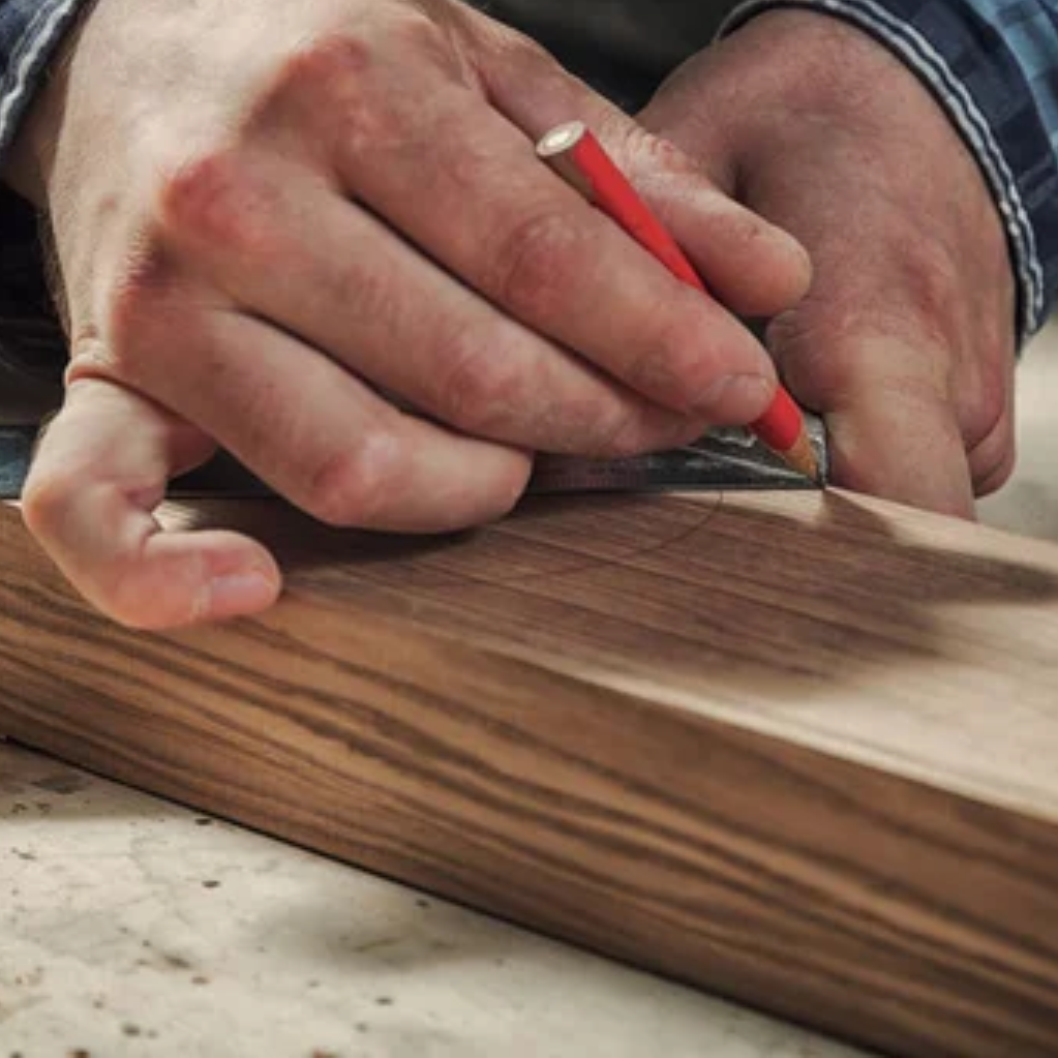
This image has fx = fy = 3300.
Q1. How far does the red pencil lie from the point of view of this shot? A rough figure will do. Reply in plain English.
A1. The red pencil has a depth from the camera of 24 inches.

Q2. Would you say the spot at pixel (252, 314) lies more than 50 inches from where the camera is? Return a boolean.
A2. false

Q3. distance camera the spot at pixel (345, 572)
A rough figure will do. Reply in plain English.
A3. The camera sees the spot at pixel (345, 572) at a depth of 24 inches.

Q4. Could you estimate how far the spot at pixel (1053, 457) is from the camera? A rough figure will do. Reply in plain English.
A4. The spot at pixel (1053, 457) appears at a camera distance of 32 inches.

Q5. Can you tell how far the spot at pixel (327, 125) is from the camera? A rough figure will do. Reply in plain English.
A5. The spot at pixel (327, 125) sits 24 inches from the camera.

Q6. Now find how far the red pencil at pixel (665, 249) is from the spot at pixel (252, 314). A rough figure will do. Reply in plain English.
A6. The Euclidean distance from the spot at pixel (252, 314) to the red pencil at pixel (665, 249) measures 3 inches.

